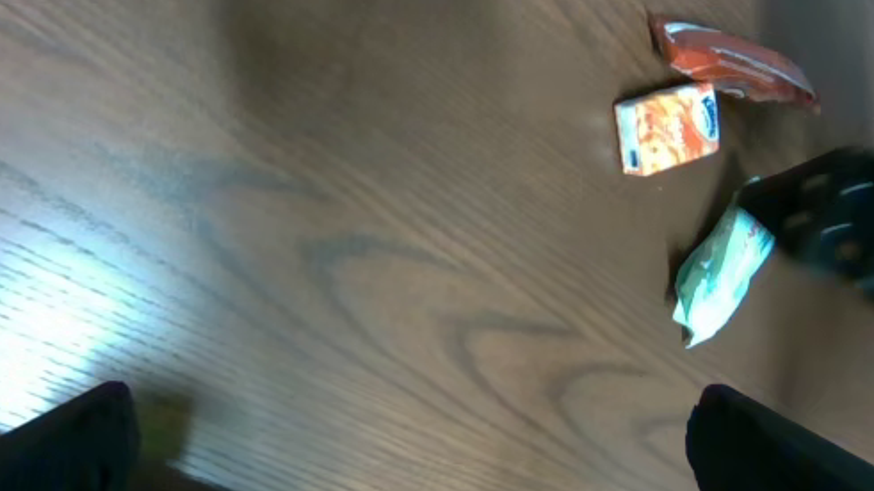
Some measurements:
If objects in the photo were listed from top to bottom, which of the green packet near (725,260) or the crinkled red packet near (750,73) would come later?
The green packet.

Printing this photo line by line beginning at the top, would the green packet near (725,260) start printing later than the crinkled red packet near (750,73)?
Yes.

